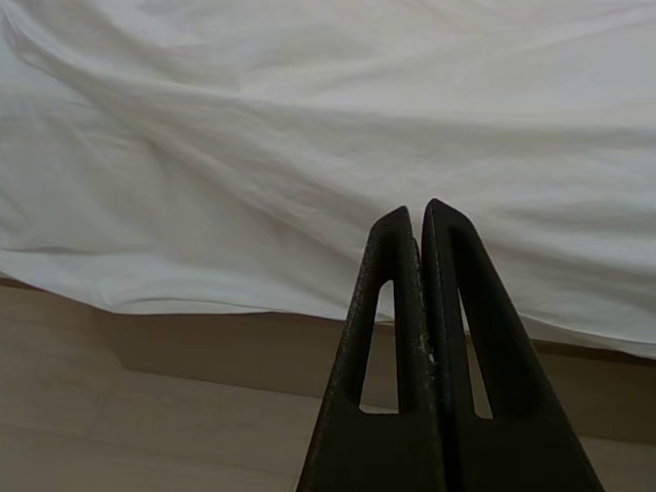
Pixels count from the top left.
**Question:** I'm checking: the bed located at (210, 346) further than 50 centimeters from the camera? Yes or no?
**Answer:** yes

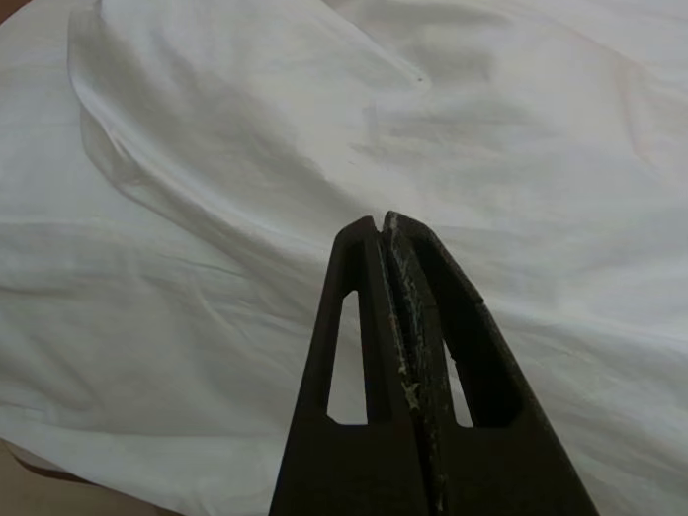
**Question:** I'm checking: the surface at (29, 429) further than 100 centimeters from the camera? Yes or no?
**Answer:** no

